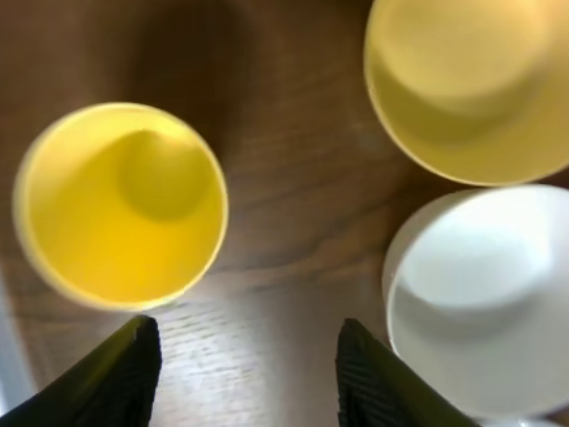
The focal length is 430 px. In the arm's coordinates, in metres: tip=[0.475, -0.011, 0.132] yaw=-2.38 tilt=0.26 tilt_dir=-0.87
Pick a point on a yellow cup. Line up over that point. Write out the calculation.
Yellow cup: pixel (119, 205)
Going straight down, the gripper lands at: (240, 215)
Gap right in the picture ≈ -0.065 m
Gap up in the picture ≈ 0.007 m
Picture right, in the arm's axes = (cos(yaw), sin(yaw)) = (cos(-2.38), sin(-2.38)) = (-0.724, -0.690)
Picture up, in the arm's axes = (-sin(yaw), cos(yaw)) = (0.690, -0.724)
Move = gap right · picture right + gap up · picture up = -0.065 · (-0.724, -0.690) + 0.007 · (0.690, -0.724) = (0.052, 0.040) m
Goal = tip + move = (0.475, -0.011) + (0.052, 0.040) = (0.527, 0.029) m
Distance to move = √(0.052² + 0.040²) = 0.066 m
Lined up already (within 0.02 m)? 0.066 ≥ 0.02, so no
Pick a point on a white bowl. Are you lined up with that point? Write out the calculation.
White bowl: pixel (514, 295)
Going straight down, the gripper lands at: (240, 215)
Gap right in the picture ≈ 0.160 m
Gap up in the picture ≈ -0.048 m
Picture right, in the arm's axes = (cos(yaw), sin(yaw)) = (cos(-2.38), sin(-2.38)) = (-0.724, -0.690)
Picture up, in the arm's axes = (-sin(yaw), cos(yaw)) = (0.690, -0.724)
Move = gap right · picture right + gap up · picture up = 0.160 · (-0.724, -0.690) + (-0.048) · (0.690, -0.724) = (-0.149, -0.076) m
Goal = tip + move = (0.475, -0.011) + (-0.149, -0.076) = (0.326, -0.087) m
Distance to move = √((-0.149)² + (-0.076)²) = 0.167 m
Lined up (within 0.02 m)? 0.167 ≥ 0.02, so no
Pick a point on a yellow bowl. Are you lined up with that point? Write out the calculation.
Yellow bowl: pixel (495, 60)
Going straight down, the gripper lands at: (240, 215)
Gap right in the picture ≈ 0.133 m
Gap up in the picture ≈ 0.083 m
Picture right, in the arm's axes = (cos(yaw), sin(yaw)) = (cos(-2.38), sin(-2.38)) = (-0.724, -0.690)
Picture up, in the arm's axes = (-sin(yaw), cos(yaw)) = (0.690, -0.724)
Move = gap right · picture right + gap up · picture up = 0.133 · (-0.724, -0.690) + 0.083 · (0.690, -0.724) = (-0.039, -0.152) m
Goal = tip + move = (0.475, -0.011) + (-0.039, -0.152) = (0.436, -0.163) m
Distance to move = √((-0.039)² + (-0.152)²) = 0.157 m
Lined up (within 0.02 m)? 0.157 ≥ 0.02, so no
